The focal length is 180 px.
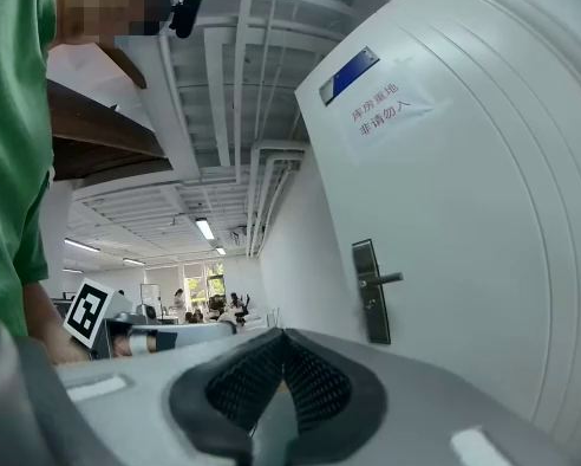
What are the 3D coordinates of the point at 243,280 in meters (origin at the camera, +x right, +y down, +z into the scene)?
(-1.113, 1.141, 4.087)

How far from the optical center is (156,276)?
3.580 metres

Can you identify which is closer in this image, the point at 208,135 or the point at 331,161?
the point at 331,161

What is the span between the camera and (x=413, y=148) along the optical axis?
42.4 centimetres

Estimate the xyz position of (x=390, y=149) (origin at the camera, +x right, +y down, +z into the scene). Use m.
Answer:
(0.301, -0.253, 0.477)

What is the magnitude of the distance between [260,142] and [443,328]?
5.350 ft

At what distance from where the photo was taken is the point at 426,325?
383mm

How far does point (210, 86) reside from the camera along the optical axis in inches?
36.60

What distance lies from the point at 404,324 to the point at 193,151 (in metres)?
1.932

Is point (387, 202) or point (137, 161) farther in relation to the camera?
point (137, 161)

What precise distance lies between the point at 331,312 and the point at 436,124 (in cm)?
150.7

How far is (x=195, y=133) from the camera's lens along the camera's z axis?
151.6 centimetres

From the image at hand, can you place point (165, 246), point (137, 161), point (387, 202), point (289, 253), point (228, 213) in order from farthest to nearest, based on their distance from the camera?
point (165, 246), point (228, 213), point (289, 253), point (137, 161), point (387, 202)

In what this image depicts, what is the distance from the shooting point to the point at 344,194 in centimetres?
61.2

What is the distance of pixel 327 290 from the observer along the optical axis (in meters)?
1.526

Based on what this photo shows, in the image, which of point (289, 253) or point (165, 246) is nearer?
point (289, 253)

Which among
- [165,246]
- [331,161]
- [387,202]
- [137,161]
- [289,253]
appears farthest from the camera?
[165,246]

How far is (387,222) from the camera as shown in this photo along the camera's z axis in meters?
0.492

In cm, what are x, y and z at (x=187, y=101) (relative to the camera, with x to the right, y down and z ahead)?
(-84.9, -111.0, 117.5)

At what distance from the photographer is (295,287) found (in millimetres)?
2390

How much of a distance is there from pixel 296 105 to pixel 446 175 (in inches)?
60.06

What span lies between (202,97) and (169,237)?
3.193 metres

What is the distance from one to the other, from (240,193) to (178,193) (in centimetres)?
90.9
